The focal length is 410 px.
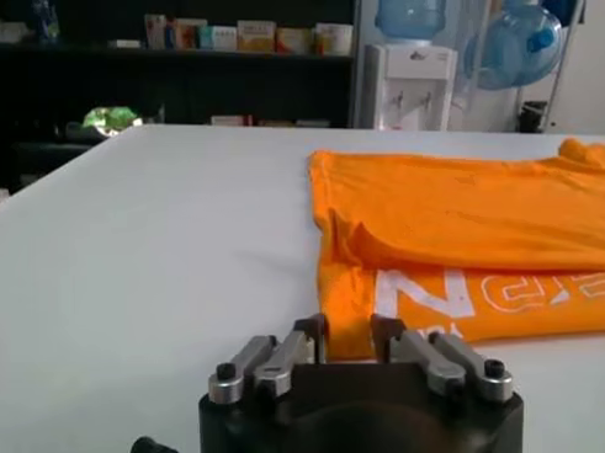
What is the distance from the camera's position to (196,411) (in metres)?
0.183

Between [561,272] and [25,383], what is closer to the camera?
[25,383]

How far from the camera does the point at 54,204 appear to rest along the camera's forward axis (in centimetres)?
38.4

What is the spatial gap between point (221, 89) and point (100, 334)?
173.4cm

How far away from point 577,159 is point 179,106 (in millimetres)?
1683

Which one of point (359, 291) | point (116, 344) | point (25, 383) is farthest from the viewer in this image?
point (359, 291)

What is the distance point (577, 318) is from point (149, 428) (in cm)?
23.8

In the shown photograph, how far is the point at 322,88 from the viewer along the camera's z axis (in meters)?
1.799

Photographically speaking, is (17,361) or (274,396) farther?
(17,361)

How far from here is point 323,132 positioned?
2.084 feet

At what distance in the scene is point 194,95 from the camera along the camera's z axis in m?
1.826

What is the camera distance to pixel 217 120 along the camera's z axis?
1.781 meters

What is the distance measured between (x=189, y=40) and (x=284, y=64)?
1.295 ft

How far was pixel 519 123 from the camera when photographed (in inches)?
71.99

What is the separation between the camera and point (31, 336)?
227 millimetres

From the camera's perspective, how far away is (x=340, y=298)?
0.791 feet

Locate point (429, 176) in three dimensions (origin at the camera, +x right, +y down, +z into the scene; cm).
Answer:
(14.2, -5.6, 44.9)

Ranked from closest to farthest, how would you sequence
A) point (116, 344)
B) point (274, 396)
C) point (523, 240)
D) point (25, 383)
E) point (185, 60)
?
point (274, 396), point (25, 383), point (116, 344), point (523, 240), point (185, 60)

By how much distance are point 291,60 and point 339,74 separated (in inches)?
9.53

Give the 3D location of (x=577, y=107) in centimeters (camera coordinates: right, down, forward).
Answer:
(130.6, -56.5, 185.7)

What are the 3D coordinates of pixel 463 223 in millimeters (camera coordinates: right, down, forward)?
(141, -3, 347)

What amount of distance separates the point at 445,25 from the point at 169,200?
1486mm

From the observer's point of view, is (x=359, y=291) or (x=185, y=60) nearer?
(x=359, y=291)
